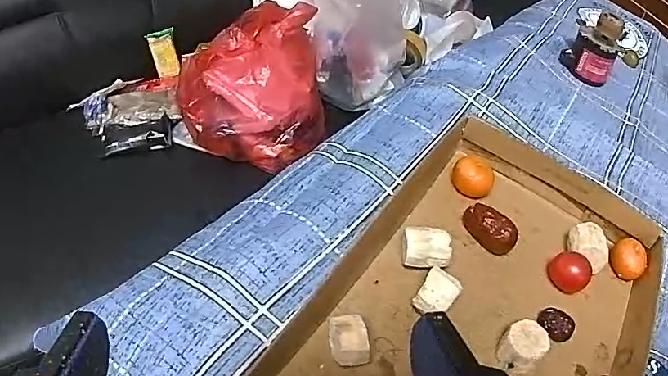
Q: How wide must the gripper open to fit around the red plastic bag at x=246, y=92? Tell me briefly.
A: Around 229 millimetres, I'd say.
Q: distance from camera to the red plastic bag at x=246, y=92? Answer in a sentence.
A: That's 757 millimetres.
